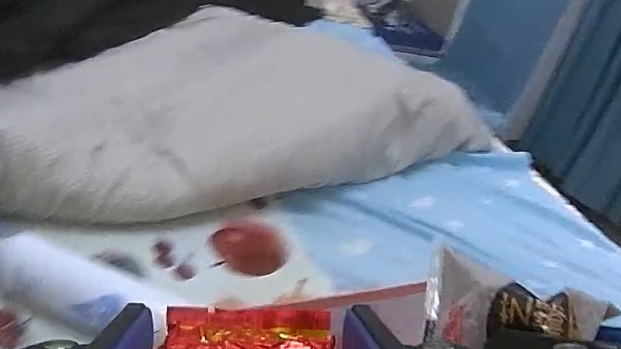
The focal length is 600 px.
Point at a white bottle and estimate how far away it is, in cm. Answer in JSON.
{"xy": [34, 269], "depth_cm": 49.8}
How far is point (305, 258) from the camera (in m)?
0.689
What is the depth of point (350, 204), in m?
0.803
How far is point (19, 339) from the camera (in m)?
0.485
